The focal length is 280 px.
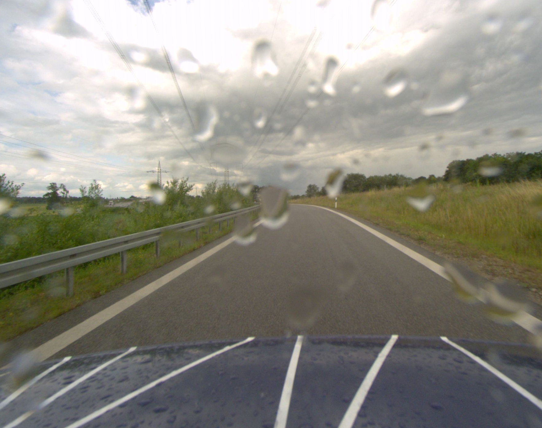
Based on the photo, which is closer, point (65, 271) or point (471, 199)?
point (65, 271)

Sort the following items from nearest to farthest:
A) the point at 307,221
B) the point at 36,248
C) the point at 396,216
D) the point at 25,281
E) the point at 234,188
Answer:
1. the point at 25,281
2. the point at 36,248
3. the point at 307,221
4. the point at 396,216
5. the point at 234,188

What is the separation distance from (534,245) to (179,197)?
16.0 metres

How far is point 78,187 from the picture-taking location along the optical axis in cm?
1161

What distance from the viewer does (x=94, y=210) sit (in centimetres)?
1237

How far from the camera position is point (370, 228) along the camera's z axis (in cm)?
1187

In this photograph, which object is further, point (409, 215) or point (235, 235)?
point (409, 215)

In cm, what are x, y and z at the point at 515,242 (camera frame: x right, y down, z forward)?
(786, 92, 819)

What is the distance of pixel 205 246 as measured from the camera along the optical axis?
32.1 ft

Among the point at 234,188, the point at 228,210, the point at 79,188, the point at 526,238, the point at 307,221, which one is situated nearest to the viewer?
the point at 526,238

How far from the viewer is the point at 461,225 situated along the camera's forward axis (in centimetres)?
1066

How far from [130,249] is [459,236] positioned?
11254 mm

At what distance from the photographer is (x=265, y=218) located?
67.6 feet

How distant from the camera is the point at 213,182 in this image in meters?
31.0

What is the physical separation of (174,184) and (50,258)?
1136cm

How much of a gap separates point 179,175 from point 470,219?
54.2 feet

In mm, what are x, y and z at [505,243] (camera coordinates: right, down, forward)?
(7808, 993, 8521)

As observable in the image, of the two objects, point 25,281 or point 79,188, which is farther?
point 79,188

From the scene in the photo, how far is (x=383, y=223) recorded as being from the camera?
13689 millimetres

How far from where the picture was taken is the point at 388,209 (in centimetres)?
2122

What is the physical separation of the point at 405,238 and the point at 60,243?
980cm

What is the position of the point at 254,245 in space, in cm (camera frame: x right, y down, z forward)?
(-47, 102, 925)

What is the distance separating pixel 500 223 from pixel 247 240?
31.2ft
